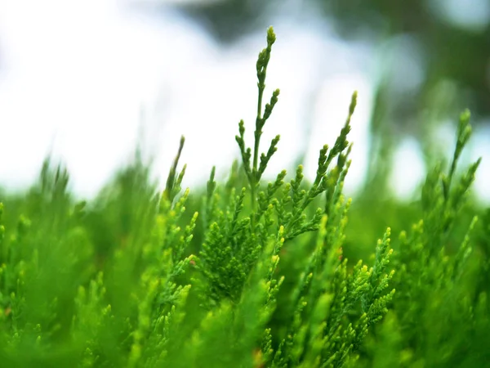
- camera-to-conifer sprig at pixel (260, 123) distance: 22.6 centimetres
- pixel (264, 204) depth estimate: 22.3 centimetres
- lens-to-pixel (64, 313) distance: 25.6 centimetres
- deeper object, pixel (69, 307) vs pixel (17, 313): pixel (69, 307)
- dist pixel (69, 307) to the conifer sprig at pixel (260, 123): 10.2 centimetres
